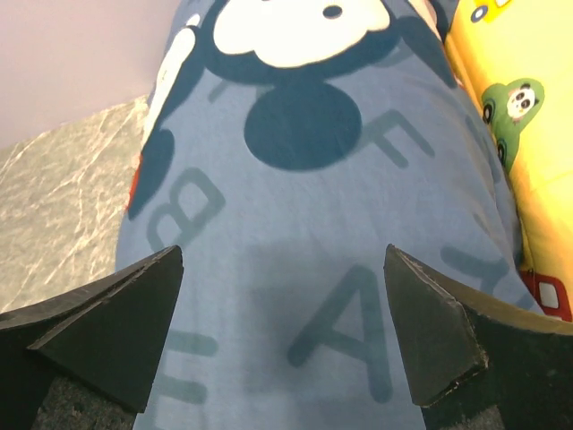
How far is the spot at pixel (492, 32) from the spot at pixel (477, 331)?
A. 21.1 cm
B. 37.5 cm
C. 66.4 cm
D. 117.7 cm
B
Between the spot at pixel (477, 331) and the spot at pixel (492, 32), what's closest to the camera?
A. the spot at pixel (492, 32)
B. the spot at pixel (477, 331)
B
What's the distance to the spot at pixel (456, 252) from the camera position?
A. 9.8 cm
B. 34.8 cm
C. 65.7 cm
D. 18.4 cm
D
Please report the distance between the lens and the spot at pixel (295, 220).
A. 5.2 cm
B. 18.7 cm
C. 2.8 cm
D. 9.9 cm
B
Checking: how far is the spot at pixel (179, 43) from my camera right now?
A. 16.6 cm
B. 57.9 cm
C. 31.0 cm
C
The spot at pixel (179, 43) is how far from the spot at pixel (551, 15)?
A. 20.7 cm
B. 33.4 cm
B
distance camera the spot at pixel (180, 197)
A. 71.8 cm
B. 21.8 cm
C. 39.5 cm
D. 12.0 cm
B
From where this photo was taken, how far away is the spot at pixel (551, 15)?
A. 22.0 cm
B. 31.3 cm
B
